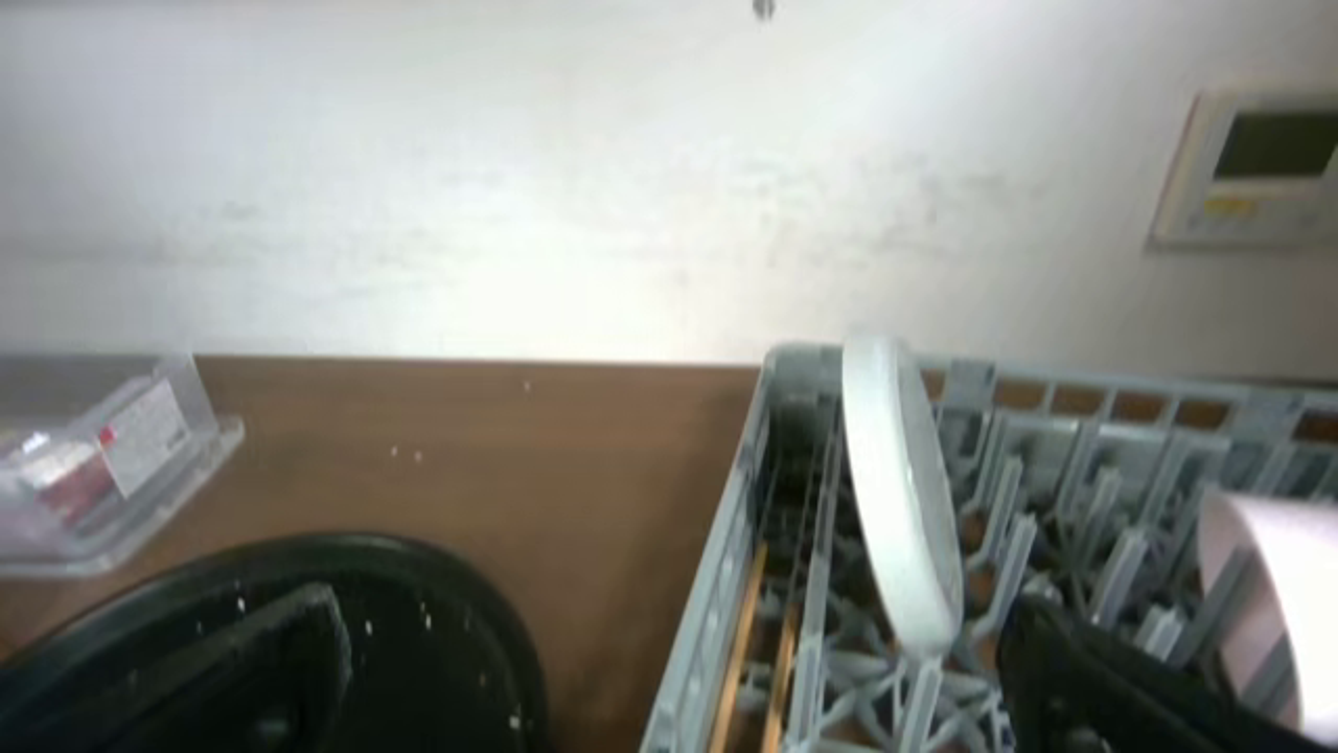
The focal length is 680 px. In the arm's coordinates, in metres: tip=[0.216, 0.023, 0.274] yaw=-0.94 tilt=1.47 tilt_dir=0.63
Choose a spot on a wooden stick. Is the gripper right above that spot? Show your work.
Wooden stick: at (759, 557)
Going straight down, the gripper lands: below the picture
Error right in the picture: about 0.051 m
Error up in the picture: about 0.265 m
Picture right, in the arm's axes = (cos(yaw), sin(yaw)) = (cos(-0.94), sin(-0.94)) = (0.590, -0.808)
Picture up, in the arm's axes = (-sin(yaw), cos(yaw)) = (0.808, 0.590)
Move = error right * picture right + error up * picture up = 0.051 * (0.590, -0.808) + 0.265 * (0.808, 0.590) = (0.244, 0.115) m
Target = tip + move = (0.216, 0.023) + (0.244, 0.115) = (0.460, 0.138) m
Distance to move = sqrt(0.244^2 + 0.115^2) = 0.270 m
Lined up (within 0.02 m)? 0.270 >= 0.02, so no
